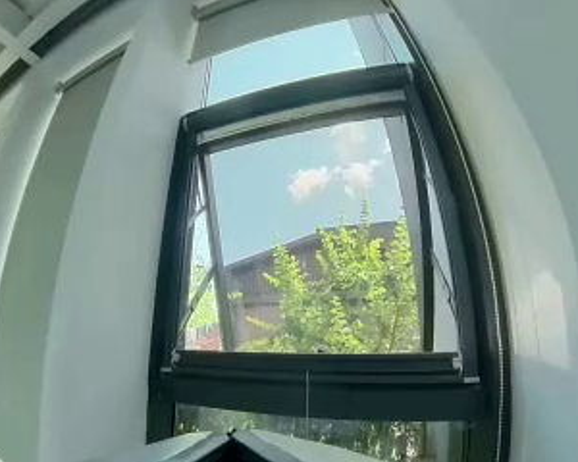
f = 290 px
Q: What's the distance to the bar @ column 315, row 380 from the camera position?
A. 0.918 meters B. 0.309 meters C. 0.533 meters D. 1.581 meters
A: C. 0.533 meters
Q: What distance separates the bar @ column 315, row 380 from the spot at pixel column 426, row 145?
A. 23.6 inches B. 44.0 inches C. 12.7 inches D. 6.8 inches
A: A. 23.6 inches
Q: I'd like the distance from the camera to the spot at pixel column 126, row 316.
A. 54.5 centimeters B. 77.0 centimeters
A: A. 54.5 centimeters
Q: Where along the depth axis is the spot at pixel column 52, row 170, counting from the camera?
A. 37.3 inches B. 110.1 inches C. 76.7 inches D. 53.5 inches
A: A. 37.3 inches
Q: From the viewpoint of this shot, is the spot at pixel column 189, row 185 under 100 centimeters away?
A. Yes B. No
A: A. Yes
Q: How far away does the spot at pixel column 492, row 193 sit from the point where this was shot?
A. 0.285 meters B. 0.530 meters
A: B. 0.530 meters
